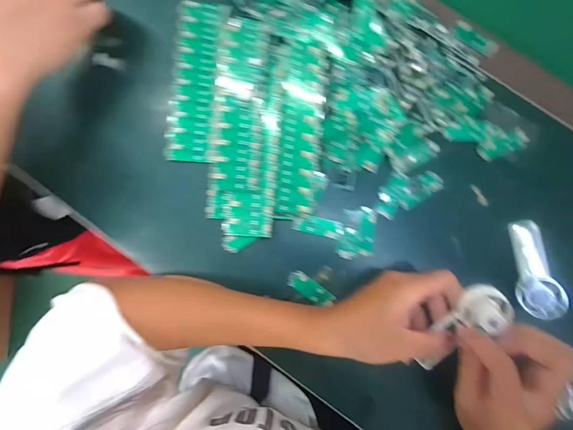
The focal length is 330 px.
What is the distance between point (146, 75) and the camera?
43.5 centimetres

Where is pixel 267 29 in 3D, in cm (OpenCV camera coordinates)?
(-2.0, -20.7, 37.6)

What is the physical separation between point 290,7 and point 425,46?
6.21 inches

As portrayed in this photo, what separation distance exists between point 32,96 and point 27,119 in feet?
0.092

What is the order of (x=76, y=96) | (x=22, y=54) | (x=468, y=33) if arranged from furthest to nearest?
(x=76, y=96), (x=468, y=33), (x=22, y=54)

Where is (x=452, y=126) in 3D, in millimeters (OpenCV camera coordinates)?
(184, -98, 357)

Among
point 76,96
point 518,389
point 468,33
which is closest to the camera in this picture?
point 518,389

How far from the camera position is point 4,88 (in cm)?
31.3

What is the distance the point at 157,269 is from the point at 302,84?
27.2cm

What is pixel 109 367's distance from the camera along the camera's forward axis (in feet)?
0.868

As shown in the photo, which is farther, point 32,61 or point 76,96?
point 76,96

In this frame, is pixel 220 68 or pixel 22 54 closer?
pixel 22 54

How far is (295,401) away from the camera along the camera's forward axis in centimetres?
41.2

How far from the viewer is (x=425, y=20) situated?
1.194ft

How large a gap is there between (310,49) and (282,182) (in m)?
0.145

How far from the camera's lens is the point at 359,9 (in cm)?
36.2

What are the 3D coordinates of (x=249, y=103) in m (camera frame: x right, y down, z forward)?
(-0.039, -0.120, 0.364)

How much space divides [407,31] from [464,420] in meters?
0.387

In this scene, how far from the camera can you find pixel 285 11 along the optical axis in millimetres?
381

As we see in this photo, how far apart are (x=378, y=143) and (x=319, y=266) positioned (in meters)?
0.146

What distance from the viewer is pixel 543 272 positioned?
1.054ft

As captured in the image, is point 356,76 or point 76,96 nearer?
point 356,76

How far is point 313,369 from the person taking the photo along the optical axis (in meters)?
0.385
